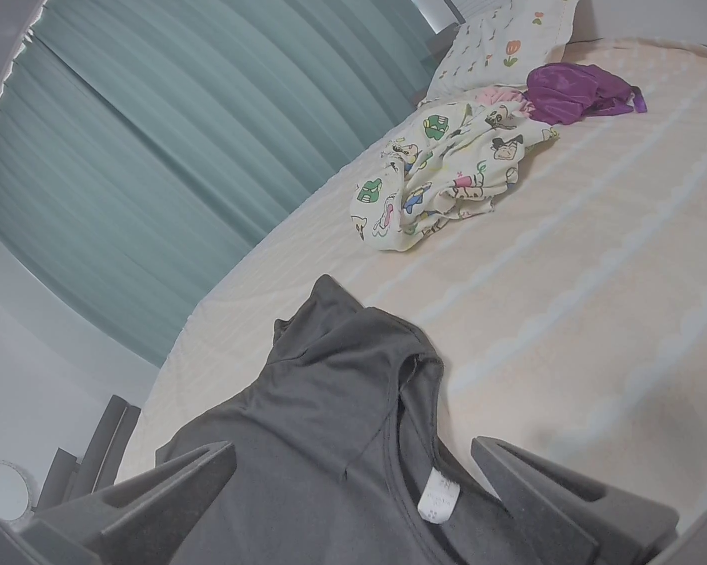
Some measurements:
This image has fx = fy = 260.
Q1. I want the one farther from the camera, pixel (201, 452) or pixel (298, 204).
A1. pixel (298, 204)

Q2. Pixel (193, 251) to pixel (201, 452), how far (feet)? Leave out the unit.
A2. 6.0

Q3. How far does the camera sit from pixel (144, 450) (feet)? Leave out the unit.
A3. 1.7

